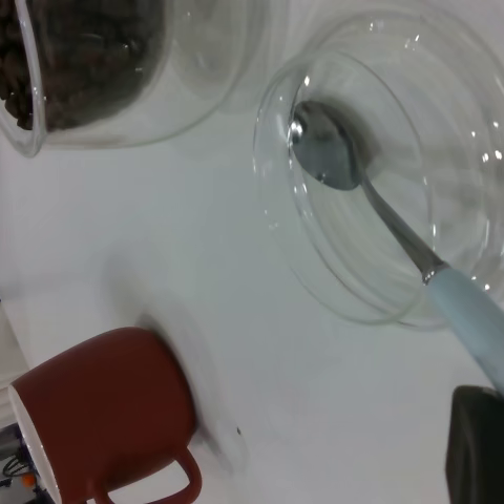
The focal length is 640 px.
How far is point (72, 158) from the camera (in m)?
0.435
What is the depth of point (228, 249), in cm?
29.0
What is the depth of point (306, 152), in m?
0.203
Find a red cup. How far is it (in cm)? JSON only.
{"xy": [104, 412], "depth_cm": 36.0}
